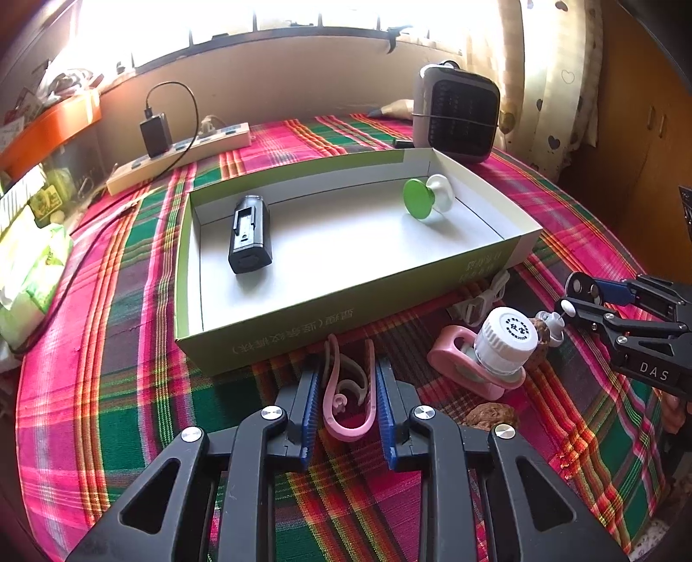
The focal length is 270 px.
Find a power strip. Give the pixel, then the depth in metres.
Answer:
(181, 151), 0.295 metres

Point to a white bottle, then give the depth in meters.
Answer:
(506, 341), 0.091 meters

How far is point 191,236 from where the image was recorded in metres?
0.162

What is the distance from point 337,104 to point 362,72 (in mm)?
100

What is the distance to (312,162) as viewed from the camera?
20.4cm

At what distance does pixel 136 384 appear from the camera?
11.2 centimetres

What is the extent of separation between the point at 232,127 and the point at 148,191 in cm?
17.7

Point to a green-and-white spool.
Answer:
(426, 199)

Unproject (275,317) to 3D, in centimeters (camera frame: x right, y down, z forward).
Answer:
(-2.8, 0.9, 10.5)

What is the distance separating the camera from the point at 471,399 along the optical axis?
0.116 meters

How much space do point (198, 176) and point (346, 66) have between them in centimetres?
42.7

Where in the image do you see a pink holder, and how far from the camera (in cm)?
(458, 359), 11.0 cm

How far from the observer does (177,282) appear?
11.3 cm

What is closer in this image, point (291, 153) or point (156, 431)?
point (156, 431)

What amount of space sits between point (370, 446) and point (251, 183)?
7.92 inches

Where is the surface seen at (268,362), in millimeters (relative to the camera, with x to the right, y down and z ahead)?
(-39, 34, 127)

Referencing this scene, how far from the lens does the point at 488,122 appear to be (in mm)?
252

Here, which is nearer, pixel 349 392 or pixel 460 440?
pixel 460 440

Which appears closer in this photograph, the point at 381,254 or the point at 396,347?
the point at 396,347

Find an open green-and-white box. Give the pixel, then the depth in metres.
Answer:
(355, 298), 0.118 metres

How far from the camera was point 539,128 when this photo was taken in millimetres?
566

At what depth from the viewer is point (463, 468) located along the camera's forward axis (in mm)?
51
